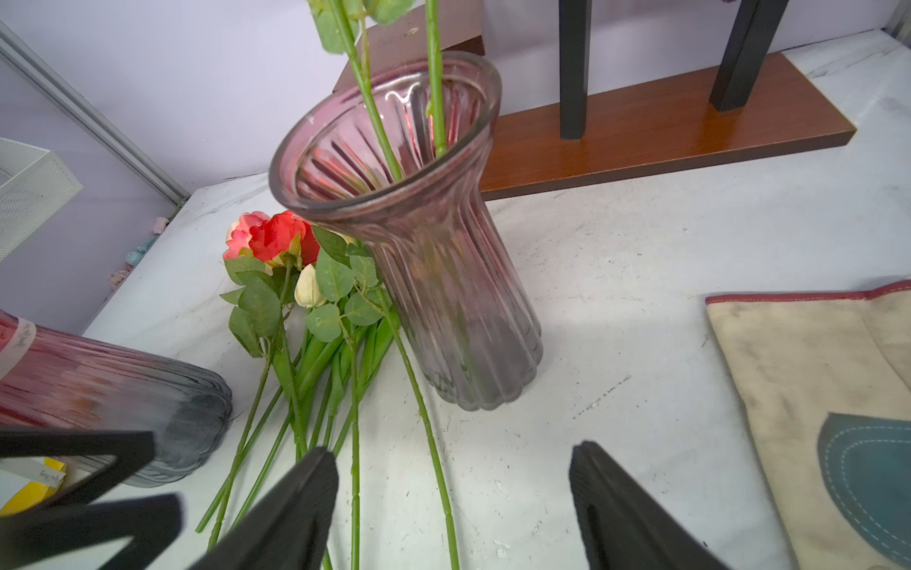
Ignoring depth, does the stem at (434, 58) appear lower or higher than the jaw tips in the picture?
higher
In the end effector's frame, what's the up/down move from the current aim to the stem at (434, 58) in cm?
10.6 up
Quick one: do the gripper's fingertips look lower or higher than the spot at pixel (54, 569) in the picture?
higher
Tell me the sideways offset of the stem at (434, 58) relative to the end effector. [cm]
0.8 to the left
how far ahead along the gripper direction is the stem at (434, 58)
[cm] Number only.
10.1
